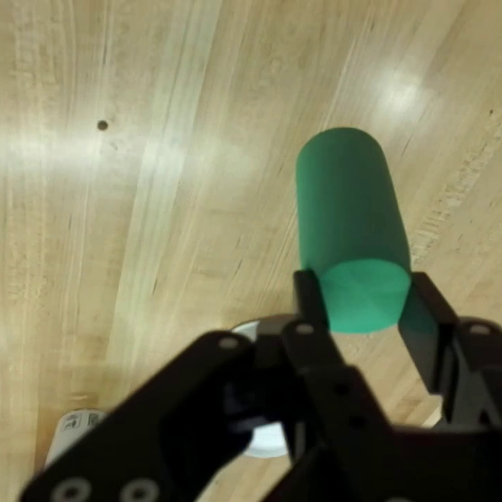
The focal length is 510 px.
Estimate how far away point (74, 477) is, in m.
0.08
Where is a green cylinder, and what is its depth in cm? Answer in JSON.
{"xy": [353, 239], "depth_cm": 16.3}
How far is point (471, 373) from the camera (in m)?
0.11
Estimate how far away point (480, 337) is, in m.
0.12
